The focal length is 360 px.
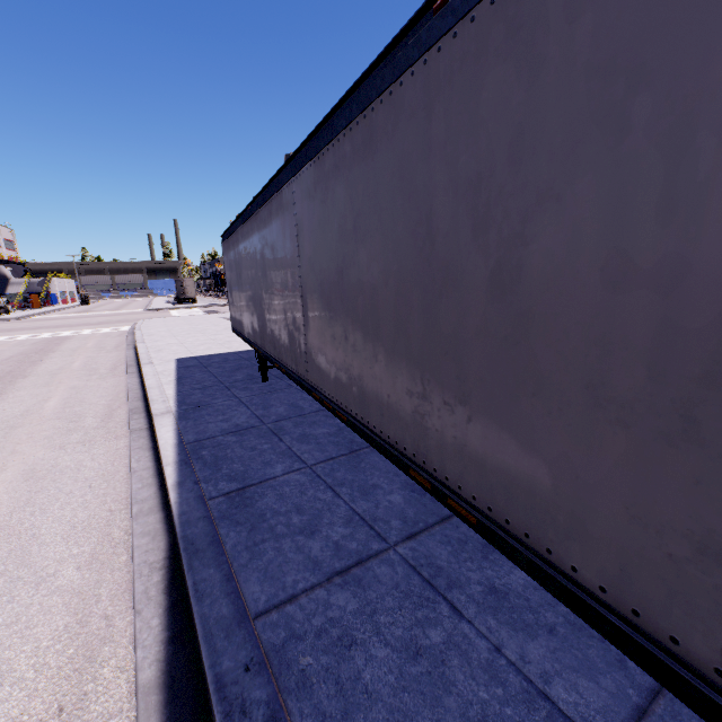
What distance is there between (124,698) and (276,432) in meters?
3.57

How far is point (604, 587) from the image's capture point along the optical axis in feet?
4.77

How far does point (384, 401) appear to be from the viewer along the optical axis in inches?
115

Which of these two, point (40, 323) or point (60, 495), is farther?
point (40, 323)

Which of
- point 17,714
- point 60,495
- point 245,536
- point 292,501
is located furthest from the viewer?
point 60,495

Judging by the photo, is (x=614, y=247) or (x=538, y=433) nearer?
(x=614, y=247)

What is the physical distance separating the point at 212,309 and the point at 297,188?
38880 mm

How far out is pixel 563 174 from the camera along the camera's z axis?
1.38m

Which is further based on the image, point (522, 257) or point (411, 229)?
point (411, 229)

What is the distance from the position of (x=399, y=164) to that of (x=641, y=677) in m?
3.40

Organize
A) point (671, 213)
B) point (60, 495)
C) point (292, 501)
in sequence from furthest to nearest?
point (60, 495) → point (292, 501) → point (671, 213)

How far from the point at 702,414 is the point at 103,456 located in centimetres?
711

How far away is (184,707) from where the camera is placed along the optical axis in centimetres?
222

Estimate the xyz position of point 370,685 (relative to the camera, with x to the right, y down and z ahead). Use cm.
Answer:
(6, 191, 212)

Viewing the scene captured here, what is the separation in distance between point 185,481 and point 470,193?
4.37m

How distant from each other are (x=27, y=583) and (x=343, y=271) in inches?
160

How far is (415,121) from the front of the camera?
6.91 feet

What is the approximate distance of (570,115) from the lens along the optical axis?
1.33 m

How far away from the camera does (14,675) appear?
2.52m

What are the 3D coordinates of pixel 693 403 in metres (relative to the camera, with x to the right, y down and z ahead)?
(1.02, 0.13, 1.11)

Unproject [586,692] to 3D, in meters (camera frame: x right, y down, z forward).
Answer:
(1.27, 1.87, 2.04)

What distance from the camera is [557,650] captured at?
7.47 feet

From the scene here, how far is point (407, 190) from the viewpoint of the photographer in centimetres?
226
